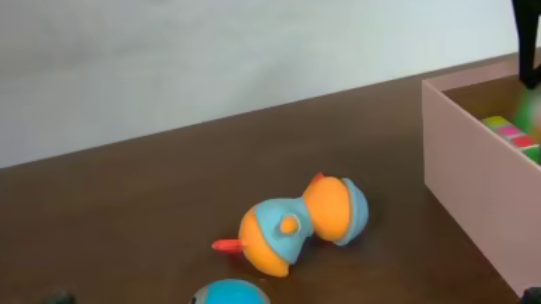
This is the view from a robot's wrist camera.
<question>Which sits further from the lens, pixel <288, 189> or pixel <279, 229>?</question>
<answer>Pixel <288, 189>.</answer>
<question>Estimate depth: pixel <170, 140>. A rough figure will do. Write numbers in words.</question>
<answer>Sixty-one centimetres.</answer>
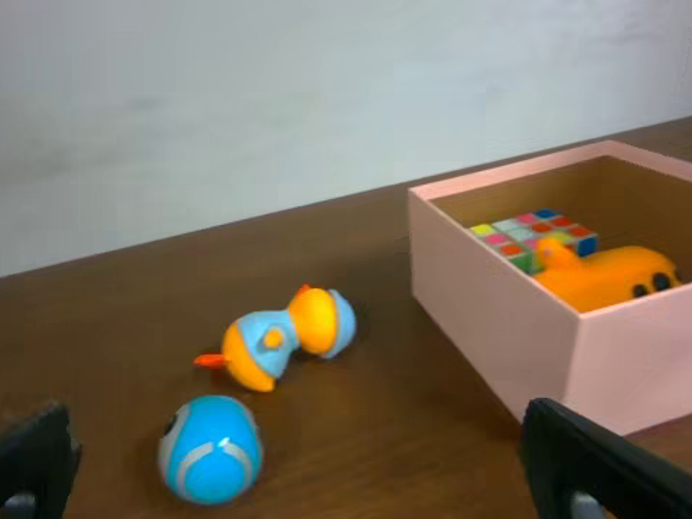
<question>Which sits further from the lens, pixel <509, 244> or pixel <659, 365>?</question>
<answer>Pixel <509, 244>.</answer>
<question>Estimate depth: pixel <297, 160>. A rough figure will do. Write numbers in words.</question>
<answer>Sixty-one centimetres.</answer>
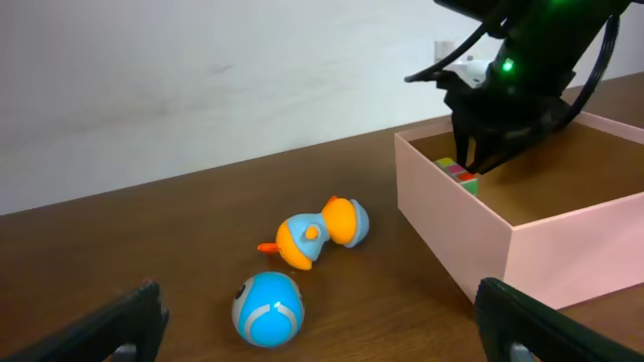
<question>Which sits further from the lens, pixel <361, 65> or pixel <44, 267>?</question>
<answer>Pixel <361, 65>.</answer>
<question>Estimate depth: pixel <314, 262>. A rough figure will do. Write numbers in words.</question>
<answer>Thirty-six centimetres.</answer>
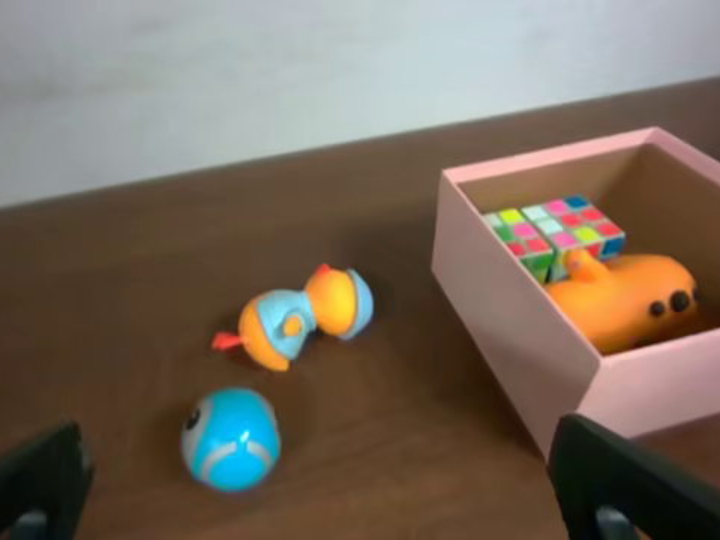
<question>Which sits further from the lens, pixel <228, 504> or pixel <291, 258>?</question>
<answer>Pixel <291, 258>.</answer>
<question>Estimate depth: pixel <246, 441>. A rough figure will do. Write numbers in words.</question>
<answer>Twenty-seven centimetres.</answer>
